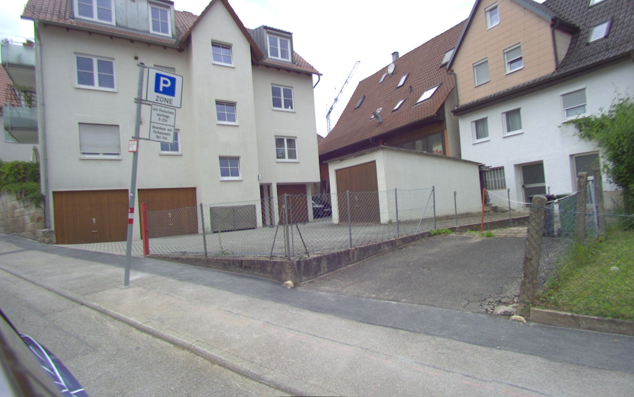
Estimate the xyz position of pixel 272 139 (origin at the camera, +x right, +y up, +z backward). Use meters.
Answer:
(-2.09, 3.01, -17.62)

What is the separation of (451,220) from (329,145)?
665 inches

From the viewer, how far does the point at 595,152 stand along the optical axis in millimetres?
11978

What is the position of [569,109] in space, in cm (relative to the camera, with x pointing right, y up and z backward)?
(989, 329, -1268)

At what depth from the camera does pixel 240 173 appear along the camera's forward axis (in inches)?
616

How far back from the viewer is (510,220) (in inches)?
390

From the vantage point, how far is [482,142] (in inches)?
615

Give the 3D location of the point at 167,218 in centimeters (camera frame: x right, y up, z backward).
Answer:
(-641, -91, -1458)

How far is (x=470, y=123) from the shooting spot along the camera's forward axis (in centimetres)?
1612

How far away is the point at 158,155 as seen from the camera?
14.5 metres

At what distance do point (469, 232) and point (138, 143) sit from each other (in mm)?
13285

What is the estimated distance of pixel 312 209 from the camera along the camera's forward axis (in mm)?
20056

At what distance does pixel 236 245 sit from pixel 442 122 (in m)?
13.6

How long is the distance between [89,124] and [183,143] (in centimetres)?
360

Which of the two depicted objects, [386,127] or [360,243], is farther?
[386,127]

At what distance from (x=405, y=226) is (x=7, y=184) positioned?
620 inches

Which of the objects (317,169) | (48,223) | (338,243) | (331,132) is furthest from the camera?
(331,132)

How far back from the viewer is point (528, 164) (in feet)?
46.7

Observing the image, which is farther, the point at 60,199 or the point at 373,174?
the point at 60,199

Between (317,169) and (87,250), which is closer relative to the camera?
(87,250)

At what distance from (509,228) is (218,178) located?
11.5 meters

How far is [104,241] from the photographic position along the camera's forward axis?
1161 centimetres

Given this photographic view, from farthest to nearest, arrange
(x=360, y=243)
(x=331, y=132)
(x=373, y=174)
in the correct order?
(x=331, y=132)
(x=373, y=174)
(x=360, y=243)
